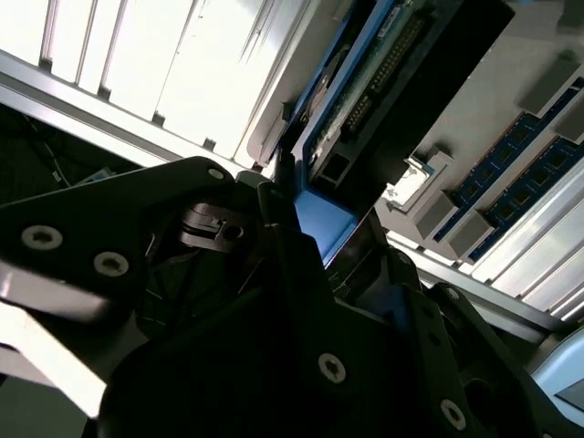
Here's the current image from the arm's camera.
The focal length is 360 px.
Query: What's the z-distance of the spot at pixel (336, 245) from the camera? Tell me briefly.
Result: Around 12.5cm.
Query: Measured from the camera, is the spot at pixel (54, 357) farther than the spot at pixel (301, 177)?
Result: No
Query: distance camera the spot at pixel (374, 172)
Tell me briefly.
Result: The spot at pixel (374, 172) sits about 11.5cm away.
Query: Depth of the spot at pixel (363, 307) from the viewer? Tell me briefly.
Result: 11.5cm.
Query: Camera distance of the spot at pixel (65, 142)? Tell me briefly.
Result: 111.9cm, roughly.
